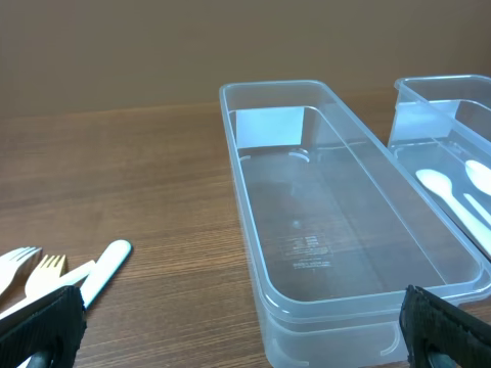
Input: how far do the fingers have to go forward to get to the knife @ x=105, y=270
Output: It's 16.1 cm.
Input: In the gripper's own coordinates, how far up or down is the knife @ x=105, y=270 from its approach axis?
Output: Shift 12.7 cm down.
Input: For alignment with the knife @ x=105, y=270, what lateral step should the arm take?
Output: Something like 12.3 cm left.
